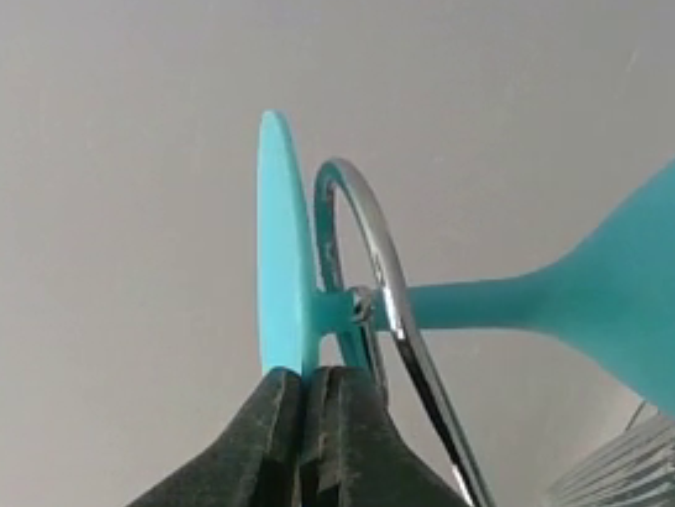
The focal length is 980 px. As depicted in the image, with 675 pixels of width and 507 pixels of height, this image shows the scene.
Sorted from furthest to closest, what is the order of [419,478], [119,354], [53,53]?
[119,354]
[53,53]
[419,478]

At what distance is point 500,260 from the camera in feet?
1.778

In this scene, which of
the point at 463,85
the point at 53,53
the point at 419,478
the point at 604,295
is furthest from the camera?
the point at 463,85

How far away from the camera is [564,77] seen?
1.527 ft

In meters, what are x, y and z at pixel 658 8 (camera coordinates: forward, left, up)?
(0.452, -0.150, 0.114)

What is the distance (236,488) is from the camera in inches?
3.66

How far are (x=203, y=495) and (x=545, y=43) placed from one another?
0.392 meters

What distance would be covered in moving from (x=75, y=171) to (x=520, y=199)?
8.94 inches

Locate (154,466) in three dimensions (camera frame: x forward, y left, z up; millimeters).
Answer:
(590, 111, -129)

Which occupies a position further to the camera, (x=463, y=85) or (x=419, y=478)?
(x=463, y=85)

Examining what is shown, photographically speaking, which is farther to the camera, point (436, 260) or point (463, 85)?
point (436, 260)

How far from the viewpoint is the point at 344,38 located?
16.56 inches

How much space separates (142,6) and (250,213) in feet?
0.401

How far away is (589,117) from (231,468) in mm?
421

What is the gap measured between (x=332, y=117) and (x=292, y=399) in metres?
0.325

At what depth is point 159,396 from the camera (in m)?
0.547

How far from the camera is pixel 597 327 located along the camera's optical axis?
18.0cm

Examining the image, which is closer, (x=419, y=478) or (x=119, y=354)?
(x=419, y=478)

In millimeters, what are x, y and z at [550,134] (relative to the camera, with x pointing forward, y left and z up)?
(488, -107, 59)

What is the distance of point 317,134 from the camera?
0.452m

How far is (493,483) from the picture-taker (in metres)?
0.696

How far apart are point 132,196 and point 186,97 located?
0.058 meters

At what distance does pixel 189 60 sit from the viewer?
0.409 metres
